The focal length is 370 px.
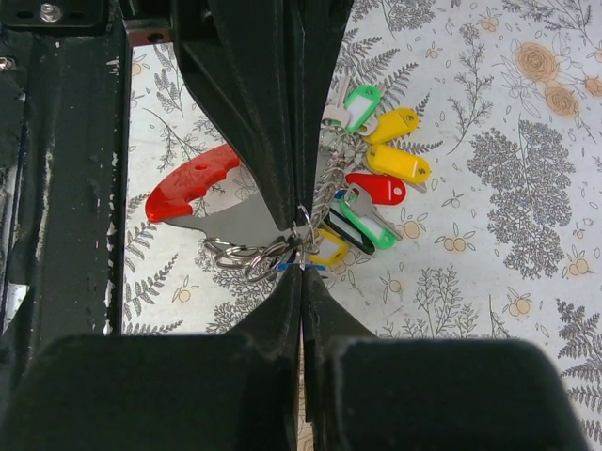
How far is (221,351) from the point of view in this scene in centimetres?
3.4

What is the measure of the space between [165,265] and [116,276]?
0.101ft

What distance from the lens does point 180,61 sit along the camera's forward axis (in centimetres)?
14.2

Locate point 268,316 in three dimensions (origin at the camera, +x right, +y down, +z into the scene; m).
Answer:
(-0.009, 0.022, 0.092)

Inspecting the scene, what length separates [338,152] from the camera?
0.870 feet

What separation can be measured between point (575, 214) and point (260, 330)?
29.5cm

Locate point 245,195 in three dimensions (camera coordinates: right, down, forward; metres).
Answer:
(-0.041, -0.023, 0.255)

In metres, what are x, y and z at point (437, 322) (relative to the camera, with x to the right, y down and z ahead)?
(0.090, 0.063, 0.247)

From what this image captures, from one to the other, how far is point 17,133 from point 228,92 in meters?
0.20

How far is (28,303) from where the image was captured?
222 mm

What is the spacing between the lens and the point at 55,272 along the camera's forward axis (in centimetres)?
22.9

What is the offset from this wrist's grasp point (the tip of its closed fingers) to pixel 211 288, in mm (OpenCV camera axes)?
(-59, 20, 88)

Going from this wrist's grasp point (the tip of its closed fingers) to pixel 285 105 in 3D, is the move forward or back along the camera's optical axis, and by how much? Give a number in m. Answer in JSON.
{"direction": "back", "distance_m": 0.030}

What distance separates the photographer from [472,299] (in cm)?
25.3

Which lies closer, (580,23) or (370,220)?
(370,220)

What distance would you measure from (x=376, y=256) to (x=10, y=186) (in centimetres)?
24.5

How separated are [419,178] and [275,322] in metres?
0.20

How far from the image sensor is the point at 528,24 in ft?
1.06

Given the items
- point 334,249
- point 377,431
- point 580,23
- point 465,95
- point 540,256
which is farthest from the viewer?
point 580,23

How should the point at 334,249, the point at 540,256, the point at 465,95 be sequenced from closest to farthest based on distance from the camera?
the point at 334,249
the point at 540,256
the point at 465,95

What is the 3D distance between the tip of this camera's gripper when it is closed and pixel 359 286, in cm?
10.7

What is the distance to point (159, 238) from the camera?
0.793ft

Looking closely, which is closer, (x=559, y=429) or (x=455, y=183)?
(x=559, y=429)

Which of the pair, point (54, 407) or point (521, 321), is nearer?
point (54, 407)

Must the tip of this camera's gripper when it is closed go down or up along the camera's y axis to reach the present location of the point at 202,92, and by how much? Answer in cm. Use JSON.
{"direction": "up", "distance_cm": 7.5}

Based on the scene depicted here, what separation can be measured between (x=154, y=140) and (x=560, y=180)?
30.8 cm

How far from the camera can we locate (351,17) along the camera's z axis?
305 mm
